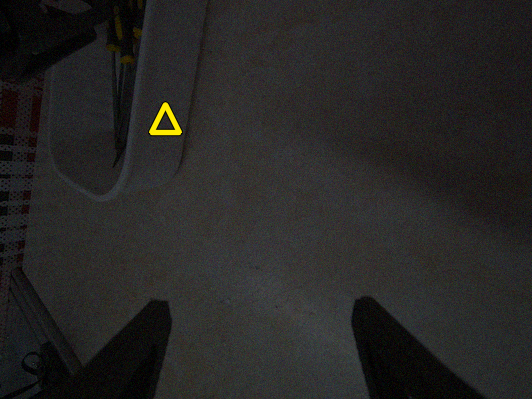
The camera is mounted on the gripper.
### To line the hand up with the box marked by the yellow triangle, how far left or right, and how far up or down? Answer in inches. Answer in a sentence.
Lining up the fingers on the box marked by the yellow triangle means moving them 3.3 inches left and 1.6 inches up.

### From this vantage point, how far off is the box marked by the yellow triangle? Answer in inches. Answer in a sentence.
The distance between the lens and the box marked by the yellow triangle is 8.3 inches.

